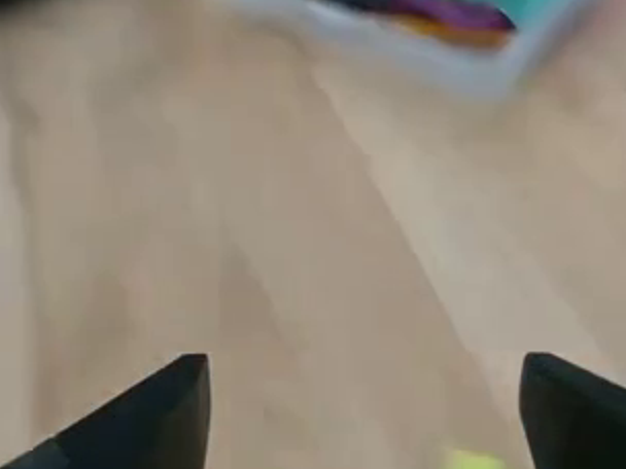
What's the camera's distance to pixel (165, 1)? I need it in cm. Round it.
About 50 centimeters
Could you check which is nearer to the camera, pixel (75, 147) or pixel (147, 13)?
Pixel (75, 147)
Compute the depth of pixel (66, 262) in camera coordinates. I need it in cm. Round it.
About 36 centimeters
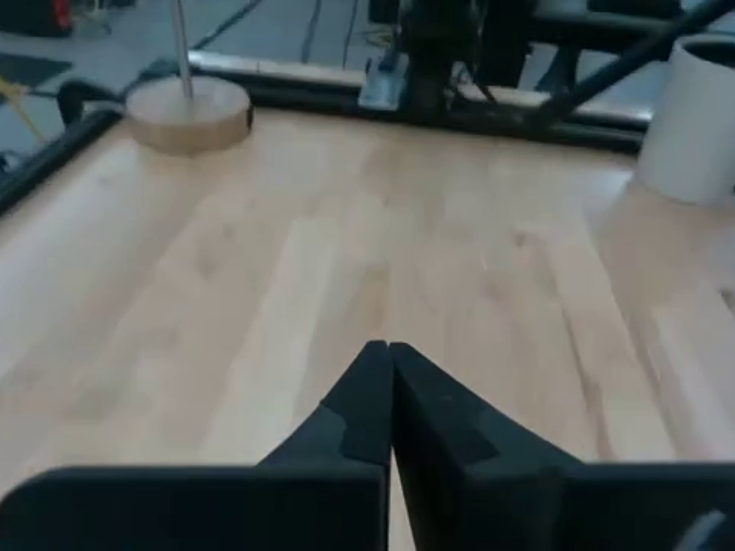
What's the camera's distance to pixel (161, 404)? I need it in cm. Round it.
About 30 centimeters
Could you check which is nearer to the camera, pixel (264, 84) or pixel (539, 345)?
Pixel (539, 345)
Compute the depth of pixel (89, 335) in camera coordinates. I need it in cm. Round it.
About 34 centimeters
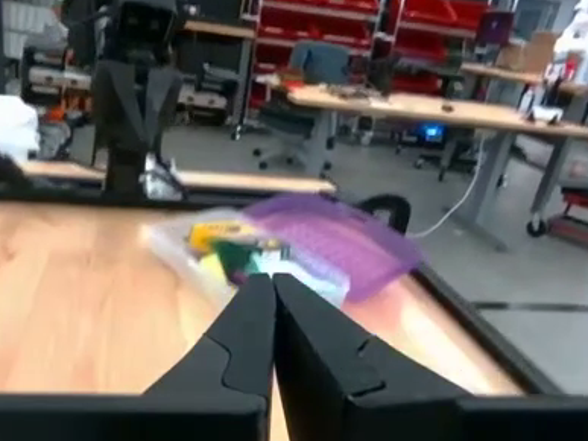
What's the camera's distance to pixel (122, 380)? I need it in cm. Round it.
About 38 centimeters
Could you check which is nearer to the camera, pixel (354, 172) or pixel (485, 312)?
Pixel (485, 312)
Compute the depth of pixel (505, 50) in camera coordinates. I need it in cm. Round it.
About 412 centimeters
